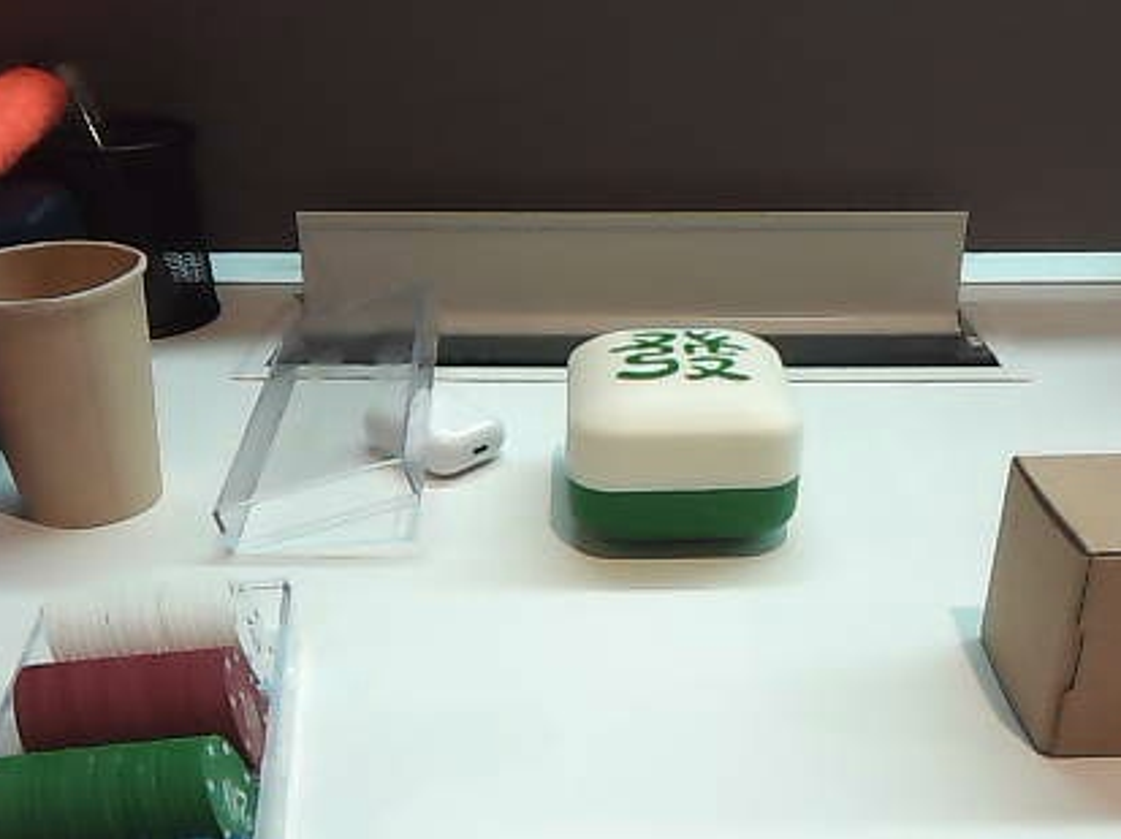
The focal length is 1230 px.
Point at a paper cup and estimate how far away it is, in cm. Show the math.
Pixel: (47, 316)
Opposite edges: (37, 245), (57, 524)
Size in pixels = √((57 − 37)² + (524 − 245)²) = 280 px
Physical size ≈ 10.7 cm
Distance from the camera = focal length × physical size / size in pixels = 1230 × 10.7 / 280 = 47.0 cm
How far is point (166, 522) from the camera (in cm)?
48.6
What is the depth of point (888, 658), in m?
0.401
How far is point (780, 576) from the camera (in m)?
0.446
